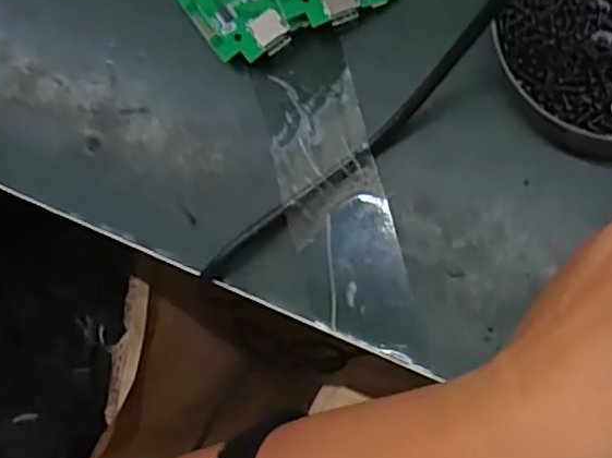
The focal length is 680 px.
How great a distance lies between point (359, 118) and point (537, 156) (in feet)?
0.262

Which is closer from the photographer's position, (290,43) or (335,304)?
(335,304)

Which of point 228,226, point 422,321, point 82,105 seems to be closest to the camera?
point 422,321

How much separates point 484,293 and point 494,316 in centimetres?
1.1

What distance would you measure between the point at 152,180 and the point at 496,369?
0.628 feet

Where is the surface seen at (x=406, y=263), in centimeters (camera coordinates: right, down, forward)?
(4.4, 1.5, 29.3)

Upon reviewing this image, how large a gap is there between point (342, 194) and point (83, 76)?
144 millimetres

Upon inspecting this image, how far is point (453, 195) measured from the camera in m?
0.294

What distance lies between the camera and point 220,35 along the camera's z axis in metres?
0.332

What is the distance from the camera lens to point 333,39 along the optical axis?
0.322 meters

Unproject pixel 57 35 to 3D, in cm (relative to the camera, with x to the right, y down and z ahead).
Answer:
(-11.6, -9.1, 36.9)

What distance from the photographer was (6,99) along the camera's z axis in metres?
0.374

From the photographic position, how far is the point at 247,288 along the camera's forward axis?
1.017 feet

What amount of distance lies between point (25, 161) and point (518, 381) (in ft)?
0.879

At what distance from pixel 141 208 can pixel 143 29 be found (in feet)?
0.288

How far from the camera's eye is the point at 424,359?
0.280 m

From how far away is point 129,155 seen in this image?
1.134 ft

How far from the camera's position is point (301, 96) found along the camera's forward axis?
32.3 cm

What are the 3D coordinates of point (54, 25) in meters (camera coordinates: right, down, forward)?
(-0.118, -0.096, 0.371)

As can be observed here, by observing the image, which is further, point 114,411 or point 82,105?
point 114,411

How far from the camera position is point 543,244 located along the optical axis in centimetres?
27.6

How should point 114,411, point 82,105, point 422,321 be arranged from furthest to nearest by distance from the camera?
point 114,411 > point 82,105 > point 422,321

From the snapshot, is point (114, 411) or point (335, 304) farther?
point (114, 411)
